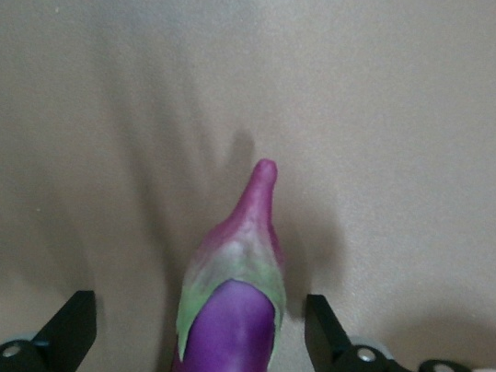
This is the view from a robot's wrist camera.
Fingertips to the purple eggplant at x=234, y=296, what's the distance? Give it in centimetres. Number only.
5.8
